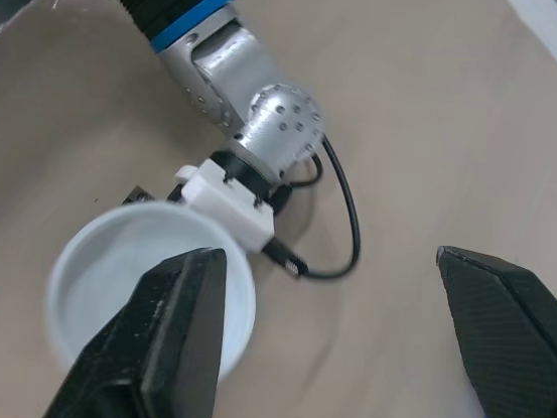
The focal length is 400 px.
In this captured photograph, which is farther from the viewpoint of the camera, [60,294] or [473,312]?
[60,294]

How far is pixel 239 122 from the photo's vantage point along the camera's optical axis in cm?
23.6

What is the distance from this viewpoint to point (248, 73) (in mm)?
235

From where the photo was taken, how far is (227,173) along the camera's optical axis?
21.7 centimetres

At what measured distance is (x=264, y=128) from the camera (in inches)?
9.12

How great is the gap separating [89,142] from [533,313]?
267 mm

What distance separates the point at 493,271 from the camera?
2.98 inches

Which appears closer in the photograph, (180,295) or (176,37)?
(180,295)

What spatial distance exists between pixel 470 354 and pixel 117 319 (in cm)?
7.4

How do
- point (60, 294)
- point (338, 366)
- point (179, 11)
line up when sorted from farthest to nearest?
1. point (338, 366)
2. point (179, 11)
3. point (60, 294)

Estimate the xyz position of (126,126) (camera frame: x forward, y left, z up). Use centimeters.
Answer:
(27.4, 10.4, 5.6)

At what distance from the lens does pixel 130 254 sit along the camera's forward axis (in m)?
0.163

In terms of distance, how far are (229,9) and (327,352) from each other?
0.825 ft

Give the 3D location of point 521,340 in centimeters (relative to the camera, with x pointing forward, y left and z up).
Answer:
(6.5, -4.2, -2.3)

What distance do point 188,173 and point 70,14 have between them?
16.5cm

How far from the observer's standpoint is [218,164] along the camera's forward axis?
21.9 cm

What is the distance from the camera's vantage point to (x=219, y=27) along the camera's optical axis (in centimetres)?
23.0

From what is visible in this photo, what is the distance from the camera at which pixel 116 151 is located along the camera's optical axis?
269 millimetres

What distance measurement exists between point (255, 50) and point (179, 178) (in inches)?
3.65

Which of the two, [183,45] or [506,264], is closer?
[506,264]

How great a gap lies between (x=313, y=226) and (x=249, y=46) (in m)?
0.148

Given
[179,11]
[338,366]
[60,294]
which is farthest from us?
[338,366]

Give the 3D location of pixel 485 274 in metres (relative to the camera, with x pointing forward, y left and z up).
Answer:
(0.077, -0.042, -0.013)
